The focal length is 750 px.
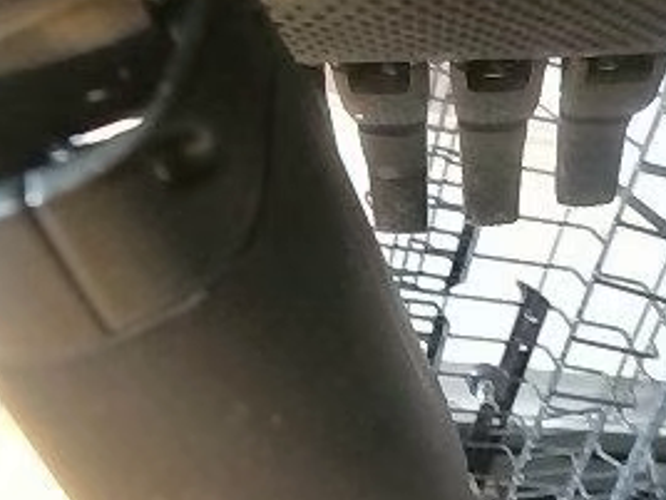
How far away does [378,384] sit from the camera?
0.06 metres

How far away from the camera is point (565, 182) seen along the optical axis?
16.0 cm

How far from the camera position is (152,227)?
5.3cm

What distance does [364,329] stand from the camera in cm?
6.2

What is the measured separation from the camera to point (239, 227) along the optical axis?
0.06 metres

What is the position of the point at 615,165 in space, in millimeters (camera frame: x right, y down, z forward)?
(57, -17, 151)

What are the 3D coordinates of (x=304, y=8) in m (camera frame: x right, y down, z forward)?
(-0.003, -0.025, 0.083)

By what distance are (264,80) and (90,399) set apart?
0.03 metres

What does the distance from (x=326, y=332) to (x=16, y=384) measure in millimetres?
24

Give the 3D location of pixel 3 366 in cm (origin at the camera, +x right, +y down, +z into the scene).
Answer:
(-2.4, 0.9, 5.8)

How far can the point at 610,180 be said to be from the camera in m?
0.16

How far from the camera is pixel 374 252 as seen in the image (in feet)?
0.22

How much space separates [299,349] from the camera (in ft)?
0.19

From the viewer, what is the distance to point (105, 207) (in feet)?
0.17

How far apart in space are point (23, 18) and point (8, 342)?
2.2cm
